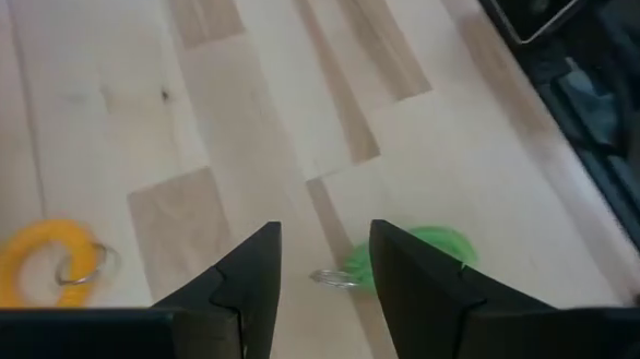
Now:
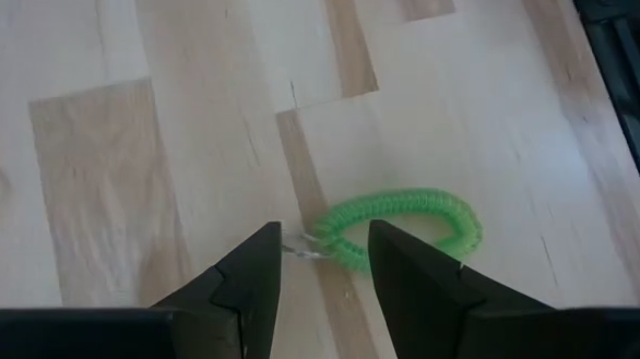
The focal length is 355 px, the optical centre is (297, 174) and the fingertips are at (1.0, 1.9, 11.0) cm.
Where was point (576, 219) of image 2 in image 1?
[556, 242]
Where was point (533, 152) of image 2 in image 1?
[511, 190]
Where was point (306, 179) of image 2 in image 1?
[334, 228]
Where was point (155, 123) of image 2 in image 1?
[217, 199]
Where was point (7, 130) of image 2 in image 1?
[114, 216]
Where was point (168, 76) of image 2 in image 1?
[224, 164]
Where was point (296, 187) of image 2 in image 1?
[327, 235]
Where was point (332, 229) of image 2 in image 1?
[359, 265]
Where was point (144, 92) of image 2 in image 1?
[207, 177]
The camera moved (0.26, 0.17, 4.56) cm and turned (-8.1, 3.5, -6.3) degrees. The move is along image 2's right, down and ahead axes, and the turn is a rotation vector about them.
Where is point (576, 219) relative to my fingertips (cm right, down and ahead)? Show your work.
In image 1: (556, 242)
Lens distortion: small
With the camera's turn undone = (556, 242) rotated by (8.1, -3.5, 6.3) degrees = (513, 214)
Shift in x = 513 − 576 = -63 px
Pixels from centre = 513 − 297 = 216 px
Depth = (focal length × move right − pixels from centre × move ahead) / shift = (355 × 0.26 − 216 × 4.56) / (-63) = (92.3 − 984.96) / (-63) = -892.66 / (-63) = 14.2 cm
Right of the camera = (x − centre x) × depth / focal length = (576 − 297) × 14.2 / 355 = 11.2 cm
Down from the camera = (y − centre y) × depth / focal length = (219 − 174) × 14.2 / 355 = 1.8 cm
From the fingertips = (right, down, depth) − fingertips = (11.2, 1.8, 14.2) − (1.0, 1.9, 11.0) = (10.2, -0.1, 3.2) cm
Is that point where the fingertips would close? no
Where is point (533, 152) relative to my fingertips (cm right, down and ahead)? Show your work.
In image 1: (511, 190)
Lens distortion: small
With the camera's turn undone = (511, 190) rotated by (8.1, -3.5, 6.3) degrees = (482, 162)
Shift in x = 482 − 533 = -51 px
Pixels from centre = 482 − 297 = 185 px
Depth = (focal length × move right − pixels from centre × move ahead) / shift = (355 × 0.26 − 185 × 4.56) / (-51) = (92.3 − 843.6) / (-51) = -751.3 / (-51) = 14.7 cm
Right of the camera = (x − centre x) × depth / focal length = (533 − 297) × 14.7 / 355 = 9.8 cm
Down from the camera = (y − centre y) × depth / focal length = (152 − 174) × 14.7 / 355 = -0.9 cm
From the fingertips = (right, down, depth) − fingertips = (9.8, -0.9, 14.7) − (1.0, 1.9, 11.0) = (8.8, -2.8, 3.7) cm
Is that point where the fingertips would close? no
